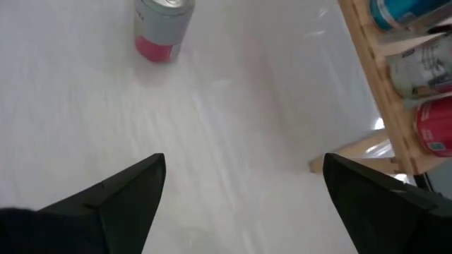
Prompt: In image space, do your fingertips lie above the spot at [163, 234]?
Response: yes

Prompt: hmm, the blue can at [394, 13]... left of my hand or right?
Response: right

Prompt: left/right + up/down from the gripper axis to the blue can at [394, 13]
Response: 0.172 m right; 0.084 m up

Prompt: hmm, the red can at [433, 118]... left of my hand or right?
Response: right

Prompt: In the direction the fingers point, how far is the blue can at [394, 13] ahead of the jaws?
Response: about 0.178 m

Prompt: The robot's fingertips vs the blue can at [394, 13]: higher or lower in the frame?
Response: lower

